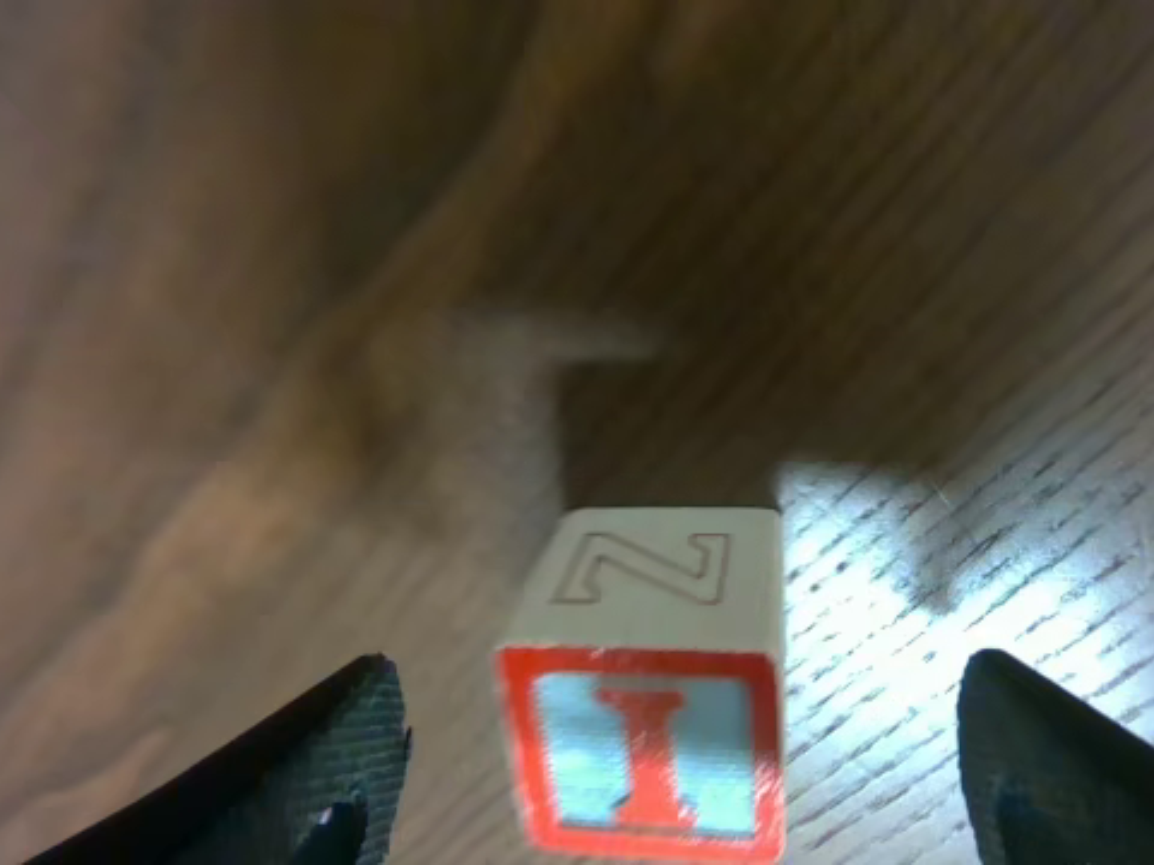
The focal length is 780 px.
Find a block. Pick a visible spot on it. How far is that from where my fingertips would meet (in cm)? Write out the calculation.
Where the fingertips would meet: pixel (669, 715), depth ≈ 9.5 cm
Block: pixel (643, 647), depth ≈ 7.9 cm
Forward = object depth - fingertip depth = 7.9 - 9.5 = -1.6 cm
Right of the fingertips ≈ -0.3 cm
Down from the fingertips ≈ -1.3 cm
Distance = sqrt(forward^2 + right^2 + down^2) = sqrt((-1.6)^2 + (-0.3)^2 + (-1.3)^2) = 2.1 cm
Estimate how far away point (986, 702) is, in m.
0.088
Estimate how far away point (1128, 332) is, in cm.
8.9
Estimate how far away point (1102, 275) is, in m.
0.087
